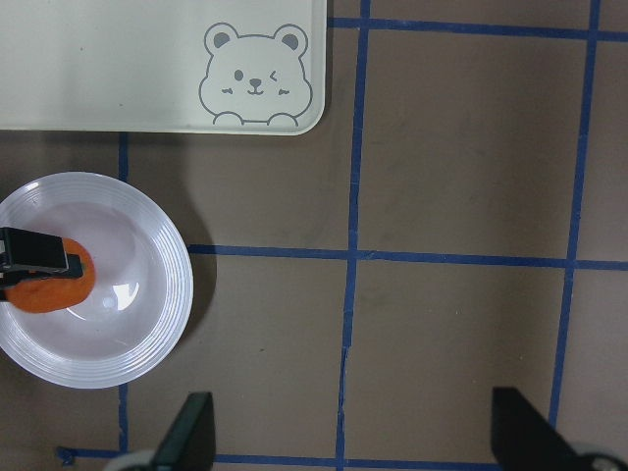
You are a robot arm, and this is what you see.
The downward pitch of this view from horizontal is 83 degrees.
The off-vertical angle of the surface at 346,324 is 90 degrees.
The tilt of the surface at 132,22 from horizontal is 0 degrees.
